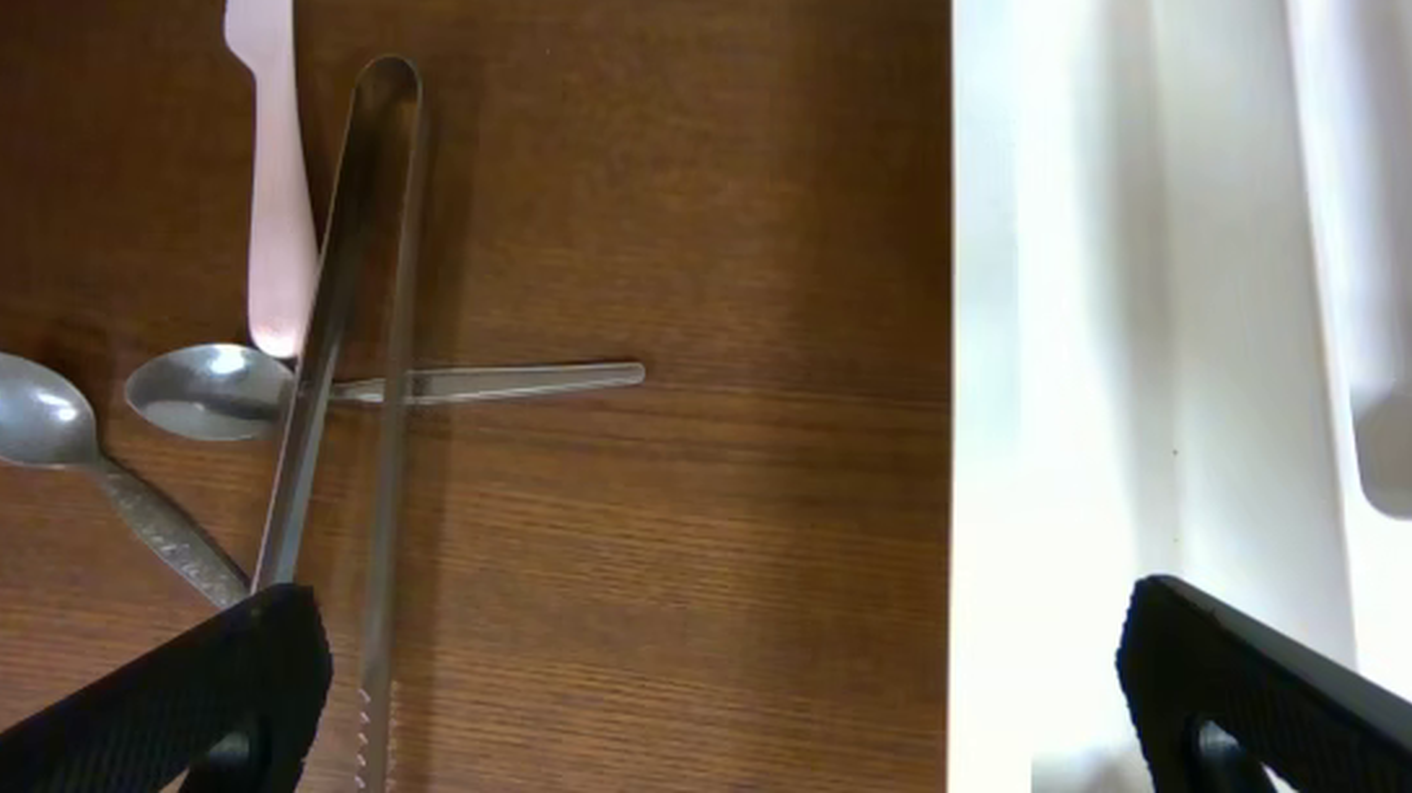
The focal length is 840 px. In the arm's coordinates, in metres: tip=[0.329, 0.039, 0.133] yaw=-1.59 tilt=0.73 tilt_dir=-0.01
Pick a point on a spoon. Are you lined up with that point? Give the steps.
Spoon: pixel (11, 408)
Where the gripper would land if lowered vertically: (729, 589)
Gap right in the picture ≈ -0.195 m
Gap up in the picture ≈ 0.044 m
Picture right, in the arm's axes = (cos(yaw), sin(yaw)) = (cos(-1.59), sin(-1.59)) = (-0.019, -1.000)
Picture up, in the arm's axes = (-sin(yaw), cos(yaw)) = (1.000, -0.019)
Move = gap right · picture right + gap up · picture up = -0.195 · (-0.019, -1.000) + 0.044 · (1.000, -0.019) = (0.048, 0.194) m
Goal = tip + move = (0.329, 0.039) + (0.048, 0.194) = (0.377, 0.233) m
Length of the move = √(0.048² + 0.194²) = 0.200 m
Lined up (within 0.02 m)? 0.200 ≥ 0.02, so no
